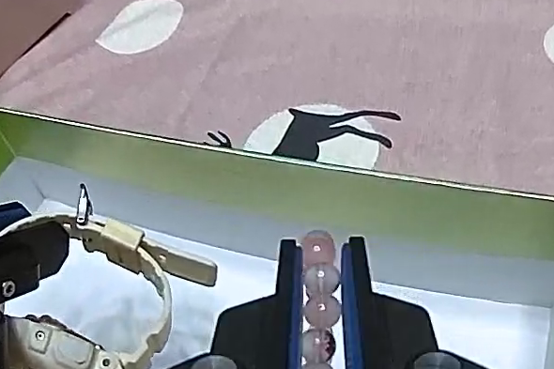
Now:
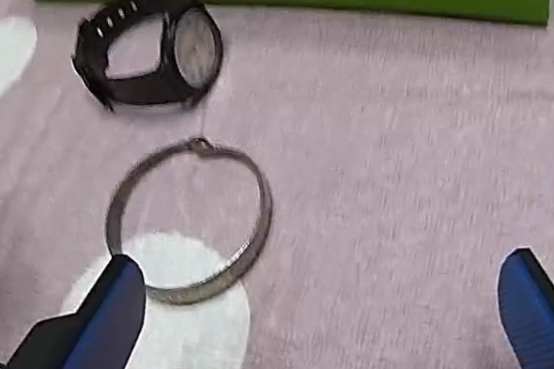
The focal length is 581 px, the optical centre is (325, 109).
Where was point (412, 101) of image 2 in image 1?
out of view
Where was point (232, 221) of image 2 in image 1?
out of view
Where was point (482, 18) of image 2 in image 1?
out of view
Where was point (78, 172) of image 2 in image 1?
out of view
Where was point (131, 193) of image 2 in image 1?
out of view
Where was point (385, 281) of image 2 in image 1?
out of view
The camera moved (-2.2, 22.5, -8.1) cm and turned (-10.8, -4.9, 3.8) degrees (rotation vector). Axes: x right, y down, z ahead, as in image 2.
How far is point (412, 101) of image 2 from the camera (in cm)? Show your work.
In image 1: out of view, so can't triangulate
Estimated depth ≈ 19.7 cm
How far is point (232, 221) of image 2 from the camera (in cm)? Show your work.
In image 1: out of view, so can't triangulate
Estimated depth ≈ 18.5 cm
